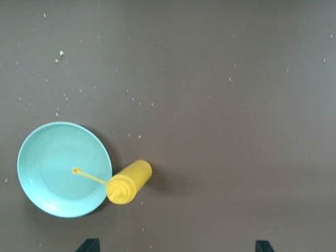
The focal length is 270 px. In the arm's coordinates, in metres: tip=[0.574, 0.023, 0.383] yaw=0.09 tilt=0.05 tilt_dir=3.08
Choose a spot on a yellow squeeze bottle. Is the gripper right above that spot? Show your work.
Yellow squeeze bottle: at (128, 183)
Spot straight below the gripper: (200, 158)
Offset right in the image ≈ -0.108 m
Offset up in the image ≈ -0.019 m
Image right, in the arm's axes = (cos(yaw), sin(yaw)) = (cos(0.09), sin(0.09)) = (0.996, 0.090)
Image up, in the arm's axes = (-sin(yaw), cos(yaw)) = (-0.090, 0.996)
Move = offset right · image right + offset up · image up = -0.108 · (0.996, 0.090) + (-0.019) · (-0.090, 0.996) = (-0.106, -0.029) m
Target = tip + move = (0.574, 0.023) + (-0.106, -0.029) = (0.468, -0.006) m
Length of the move = √((-0.106)² + (-0.029)²) = 0.110 m
Lined up (within 0.02 m)? 0.110 ≥ 0.02, so no
